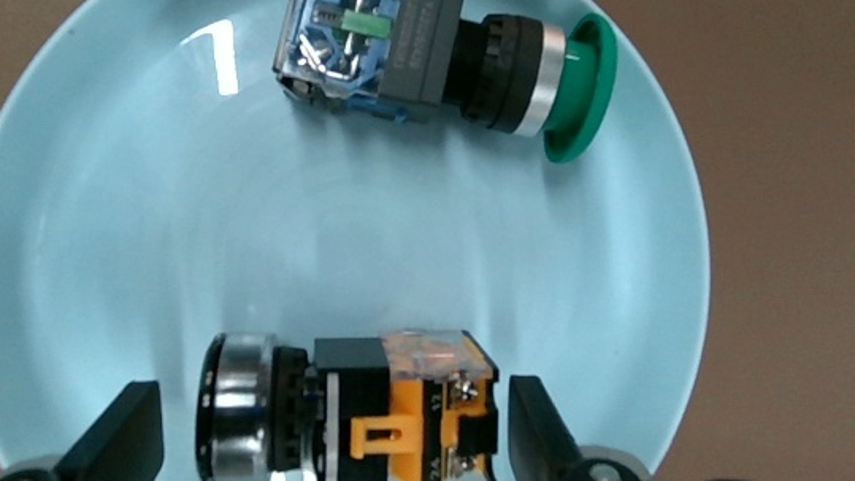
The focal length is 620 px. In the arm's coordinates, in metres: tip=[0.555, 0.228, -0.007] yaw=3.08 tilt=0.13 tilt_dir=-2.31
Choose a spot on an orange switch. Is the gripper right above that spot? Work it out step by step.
Orange switch: pixel (349, 418)
Spot straight below the gripper: (337, 393)
Gap right in the image ≈ 0.003 m
Gap up in the image ≈ 0.006 m (measured parallel to the ground, though from here the point appears below the landing spot)
Image right, in the arm's axes = (cos(yaw), sin(yaw)) = (cos(3.08), sin(3.08)) = (-0.998, 0.062)
Image up, in the arm's axes = (-sin(yaw), cos(yaw)) = (-0.062, -0.998)
Move = gap right × image right + gap up × image up = 0.003 × (-0.998, 0.062) + 0.006 × (-0.062, -0.998) = (-0.003, -0.006) m
New position = tip + move = (0.555, 0.228) + (-0.003, -0.006) = (0.552, 0.222) m
Length of the move = √((-0.003)² + (-0.006)²) = 0.007 m
Lined up (within 0.02 m)? 0.007 < 0.02, so yes
